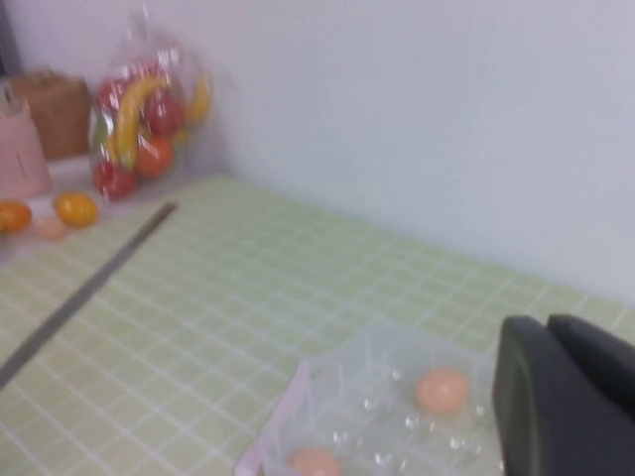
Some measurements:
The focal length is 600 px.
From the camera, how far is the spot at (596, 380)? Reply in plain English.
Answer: The camera depth at the spot at (596, 380) is 9.1 cm.
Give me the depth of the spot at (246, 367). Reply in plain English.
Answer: From where the picture was taken, the spot at (246, 367) is about 62.2 cm away.
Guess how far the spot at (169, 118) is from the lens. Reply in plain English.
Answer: The spot at (169, 118) sits 98.3 cm from the camera.
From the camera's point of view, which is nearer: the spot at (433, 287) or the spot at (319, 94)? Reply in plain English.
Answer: From the camera's viewpoint, the closer of the spot at (433, 287) and the spot at (319, 94) is the spot at (433, 287).
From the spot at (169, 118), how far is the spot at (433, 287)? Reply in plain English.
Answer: Taking depth into account, the spot at (169, 118) and the spot at (433, 287) are 52.4 cm apart.
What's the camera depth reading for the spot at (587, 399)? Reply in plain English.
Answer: The distance from the camera to the spot at (587, 399) is 8.3 cm.
